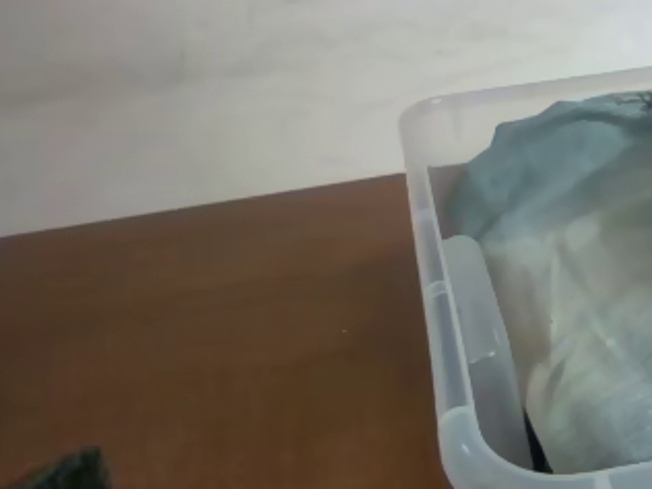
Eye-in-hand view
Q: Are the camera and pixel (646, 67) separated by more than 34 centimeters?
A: yes
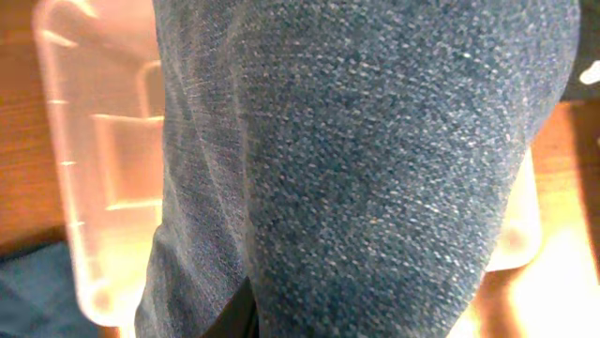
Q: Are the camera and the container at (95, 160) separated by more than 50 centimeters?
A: no
